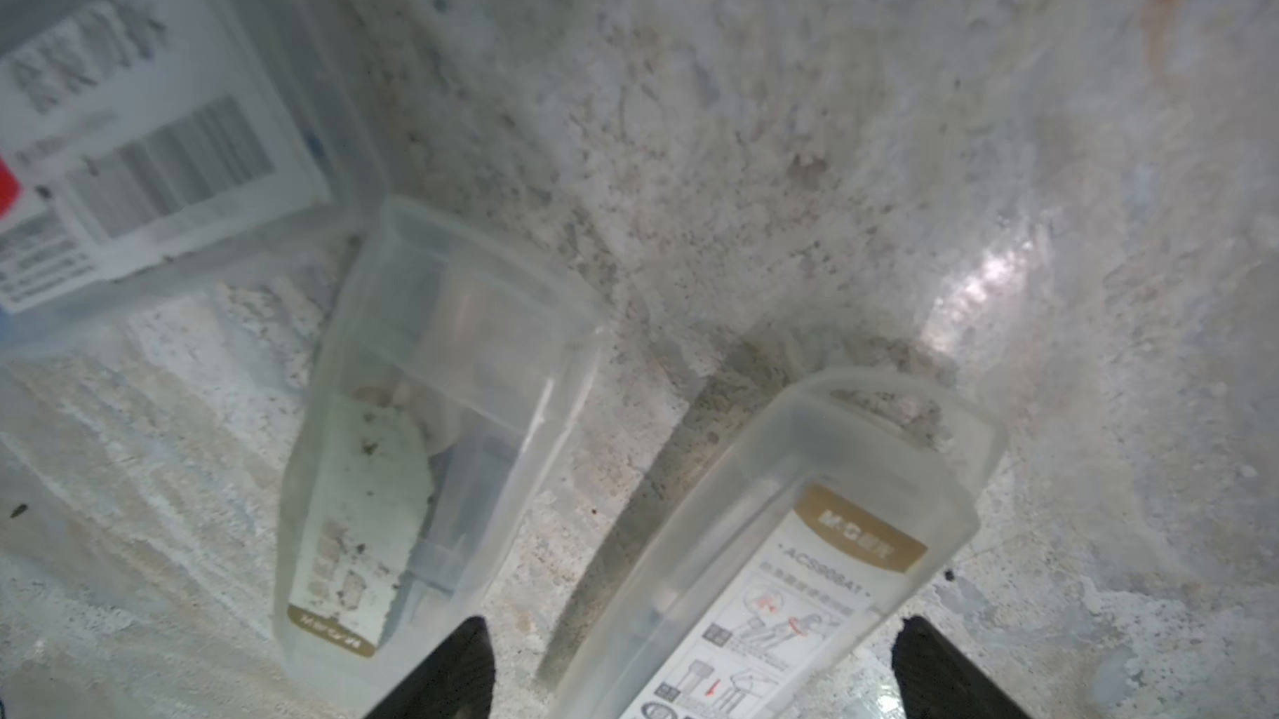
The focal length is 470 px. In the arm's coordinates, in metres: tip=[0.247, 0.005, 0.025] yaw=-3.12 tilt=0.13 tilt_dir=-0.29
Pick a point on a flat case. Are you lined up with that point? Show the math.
Flat case: at (145, 142)
Where the gripper would land: (687, 635)
Gap right in the image ~ -0.082 m
Gap up in the image ~ 0.086 m
Image right, in the arm's axes = (cos(yaw), sin(yaw)) = (cos(-3.12), sin(-3.12)) = (-1.000, -0.022)
Image up, in the arm's axes = (-sin(yaw), cos(yaw)) = (0.022, -1.000)
Move = gap right * image right + gap up * image up = -0.082 * (-1.000, -0.022) + 0.086 * (0.022, -1.000) = (0.084, -0.084) m
Target = tip + move = (0.247, 0.005) + (0.084, -0.084) = (0.331, -0.079) m
Distance to move = sqrt(0.084**2 + (-0.084)**2) = 0.119 m
Lined up (within 0.02 m)? 0.119 >= 0.02, so no
